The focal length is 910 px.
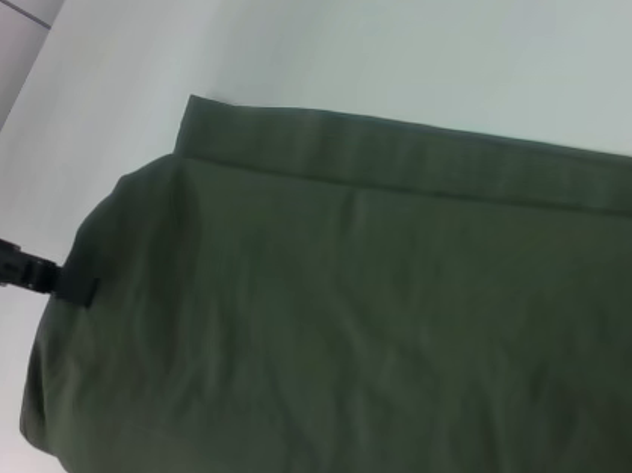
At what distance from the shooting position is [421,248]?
1.297 ft

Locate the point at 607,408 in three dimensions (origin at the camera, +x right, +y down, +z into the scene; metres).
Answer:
(0.097, 0.057, 0.302)

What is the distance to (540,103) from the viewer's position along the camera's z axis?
37.2cm

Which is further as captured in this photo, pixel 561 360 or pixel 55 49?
pixel 55 49

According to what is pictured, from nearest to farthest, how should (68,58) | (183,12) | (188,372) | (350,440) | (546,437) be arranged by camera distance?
1. (546,437)
2. (350,440)
3. (188,372)
4. (183,12)
5. (68,58)

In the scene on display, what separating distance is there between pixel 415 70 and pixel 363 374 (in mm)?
151

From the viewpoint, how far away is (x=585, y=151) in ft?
1.140

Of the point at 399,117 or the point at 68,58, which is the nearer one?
the point at 399,117

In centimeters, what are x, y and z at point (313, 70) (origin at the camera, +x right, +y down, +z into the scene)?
(-0.1, -9.3, 50.7)

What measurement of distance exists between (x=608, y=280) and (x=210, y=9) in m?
0.396

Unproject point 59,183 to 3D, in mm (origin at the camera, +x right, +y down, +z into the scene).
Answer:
(-193, -40, 709)

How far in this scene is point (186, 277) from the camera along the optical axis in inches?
19.96

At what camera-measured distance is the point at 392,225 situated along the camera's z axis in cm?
41.3

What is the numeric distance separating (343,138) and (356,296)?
0.092 m

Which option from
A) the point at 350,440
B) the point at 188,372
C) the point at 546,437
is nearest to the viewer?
the point at 546,437

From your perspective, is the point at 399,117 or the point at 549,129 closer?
the point at 549,129

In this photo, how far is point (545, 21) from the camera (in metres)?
0.387

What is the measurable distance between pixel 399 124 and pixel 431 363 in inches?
4.93

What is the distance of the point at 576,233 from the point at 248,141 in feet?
0.742

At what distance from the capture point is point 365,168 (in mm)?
441

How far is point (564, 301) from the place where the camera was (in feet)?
1.085

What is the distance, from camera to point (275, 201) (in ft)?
1.562

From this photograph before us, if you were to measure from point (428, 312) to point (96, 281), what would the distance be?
26.0 cm
